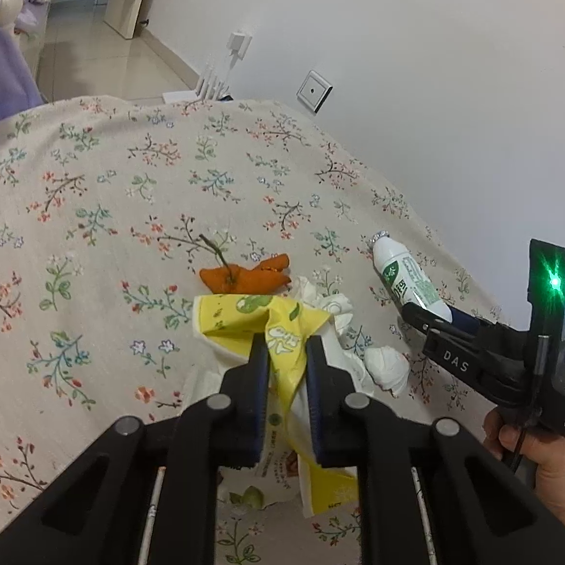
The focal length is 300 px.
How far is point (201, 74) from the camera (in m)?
0.95
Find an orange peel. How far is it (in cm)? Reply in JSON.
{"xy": [246, 278], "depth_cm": 21.0}
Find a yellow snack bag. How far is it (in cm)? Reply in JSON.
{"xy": [250, 317], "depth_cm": 12.3}
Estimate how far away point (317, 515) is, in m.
0.14
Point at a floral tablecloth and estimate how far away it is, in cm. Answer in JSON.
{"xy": [56, 256], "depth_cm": 16.4}
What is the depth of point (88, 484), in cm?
4.3
